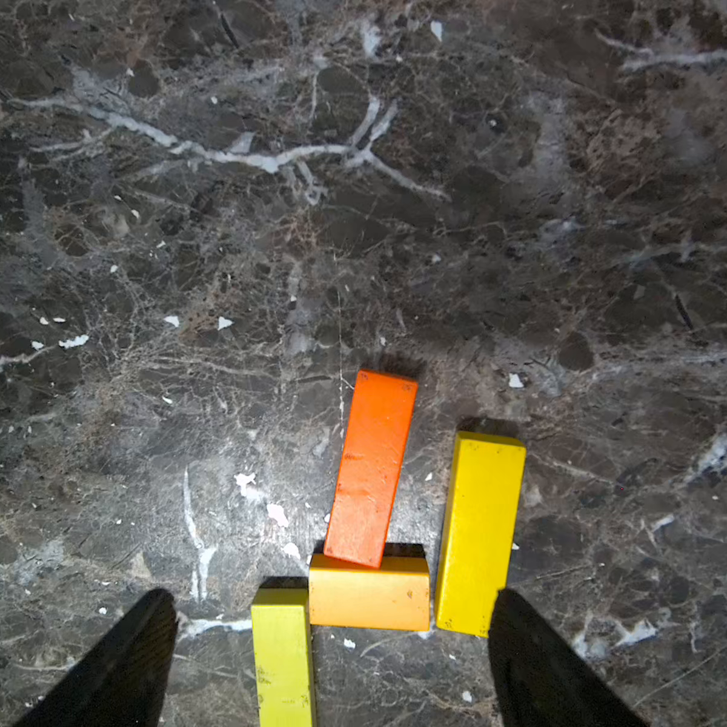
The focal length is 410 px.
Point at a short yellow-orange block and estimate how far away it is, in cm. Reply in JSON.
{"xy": [369, 598], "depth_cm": 20.3}
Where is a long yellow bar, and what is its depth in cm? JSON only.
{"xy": [283, 661], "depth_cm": 21.2}
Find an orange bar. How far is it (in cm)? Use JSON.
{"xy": [372, 469], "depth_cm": 19.8}
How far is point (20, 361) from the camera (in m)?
0.229
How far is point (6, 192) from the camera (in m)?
0.220
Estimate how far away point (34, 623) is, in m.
0.244
